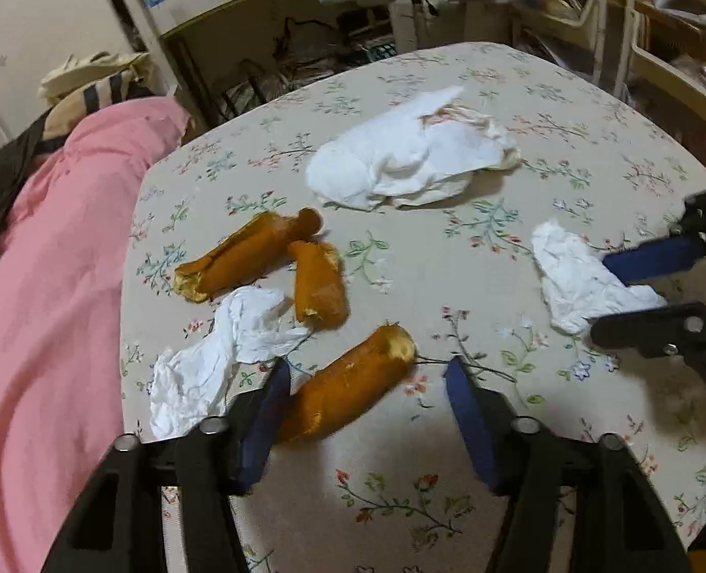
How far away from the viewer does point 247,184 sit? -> 0.219 m
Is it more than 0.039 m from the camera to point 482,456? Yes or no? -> Yes
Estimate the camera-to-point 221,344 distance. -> 0.144 m
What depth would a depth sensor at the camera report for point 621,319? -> 0.093 m
